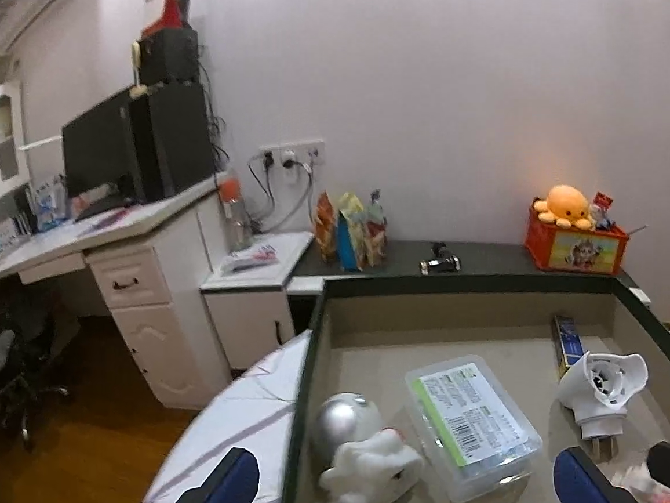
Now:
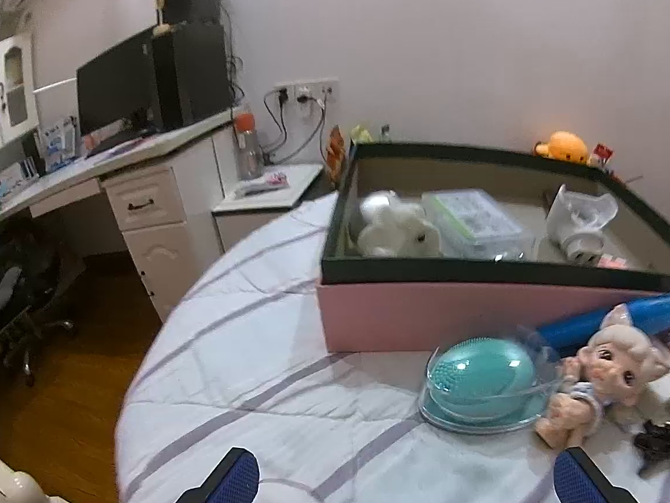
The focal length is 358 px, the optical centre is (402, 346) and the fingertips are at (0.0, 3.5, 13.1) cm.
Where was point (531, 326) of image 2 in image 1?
out of view
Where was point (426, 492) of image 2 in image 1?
out of view
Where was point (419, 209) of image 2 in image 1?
[393, 438]
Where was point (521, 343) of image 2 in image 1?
out of view
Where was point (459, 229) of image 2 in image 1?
[449, 449]
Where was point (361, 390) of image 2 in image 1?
out of view
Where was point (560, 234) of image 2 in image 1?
[575, 405]
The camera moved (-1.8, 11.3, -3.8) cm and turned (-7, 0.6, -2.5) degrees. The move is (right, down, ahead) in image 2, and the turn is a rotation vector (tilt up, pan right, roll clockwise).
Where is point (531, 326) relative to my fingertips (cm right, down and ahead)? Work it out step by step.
Same point in image 1: out of view, so can't triangulate
Estimated depth ≈ 18.8 cm
Right of the camera ≈ 7.1 cm
Down from the camera ≈ -1.1 cm
Offset = (right, down, depth) - fingertips = (7.1, -1.1, 18.8) - (0.0, 3.5, 13.1) = (7.1, -4.6, 5.7) cm
If I closed now, would that point be between the fingertips? no
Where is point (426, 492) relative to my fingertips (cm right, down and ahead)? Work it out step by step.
Same point in image 1: out of view, so can't triangulate
Estimated depth ≈ 14.1 cm
Right of the camera ≈ 1.0 cm
Down from the camera ≈ 6.1 cm
Offset = (right, down, depth) - fingertips = (1.0, 6.1, 14.1) - (0.0, 3.5, 13.1) = (1.0, 2.6, 1.0) cm
If I closed now, would that point be between the fingertips? no
